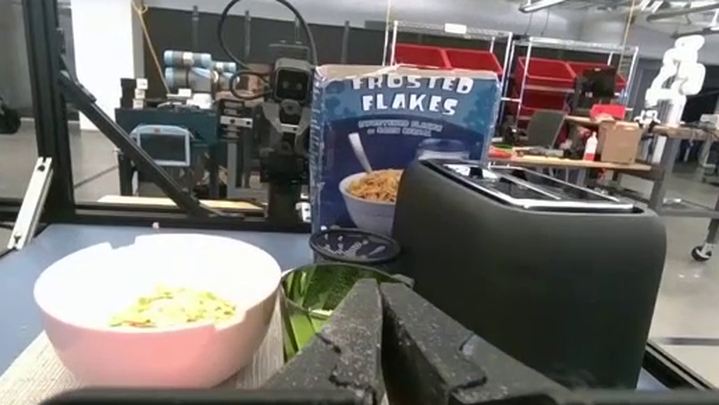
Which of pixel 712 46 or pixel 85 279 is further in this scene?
pixel 712 46

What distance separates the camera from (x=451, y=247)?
33.7 cm

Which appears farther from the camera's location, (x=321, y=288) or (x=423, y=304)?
(x=321, y=288)

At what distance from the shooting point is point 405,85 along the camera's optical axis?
50.2 cm

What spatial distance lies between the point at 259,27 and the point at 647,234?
4.750 m

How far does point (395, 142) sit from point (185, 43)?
4418 mm

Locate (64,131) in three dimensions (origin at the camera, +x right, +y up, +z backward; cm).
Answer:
(-45.1, 10.8, -65.5)

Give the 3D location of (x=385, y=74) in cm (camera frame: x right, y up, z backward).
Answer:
(2.8, 13.9, -49.8)

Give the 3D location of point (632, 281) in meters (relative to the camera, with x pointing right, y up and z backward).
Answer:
(0.174, -0.051, -0.295)

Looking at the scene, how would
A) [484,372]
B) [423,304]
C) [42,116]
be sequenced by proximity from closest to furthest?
[484,372] → [423,304] → [42,116]

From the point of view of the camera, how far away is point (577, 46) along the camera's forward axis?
4693 mm

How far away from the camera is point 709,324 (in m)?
2.402

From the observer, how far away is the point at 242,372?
0.376 m

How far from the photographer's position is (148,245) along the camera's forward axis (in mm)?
416

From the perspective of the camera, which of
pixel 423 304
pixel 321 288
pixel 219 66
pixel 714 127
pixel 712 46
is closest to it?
pixel 423 304

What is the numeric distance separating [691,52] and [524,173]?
11.302 ft

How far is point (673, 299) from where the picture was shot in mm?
2680

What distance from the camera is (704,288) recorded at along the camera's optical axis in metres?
2.889

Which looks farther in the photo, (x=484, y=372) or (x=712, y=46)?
(x=712, y=46)

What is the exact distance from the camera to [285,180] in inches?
29.03

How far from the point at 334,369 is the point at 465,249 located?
0.874ft

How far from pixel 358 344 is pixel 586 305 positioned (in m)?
0.269

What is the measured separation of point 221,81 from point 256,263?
2.546 meters
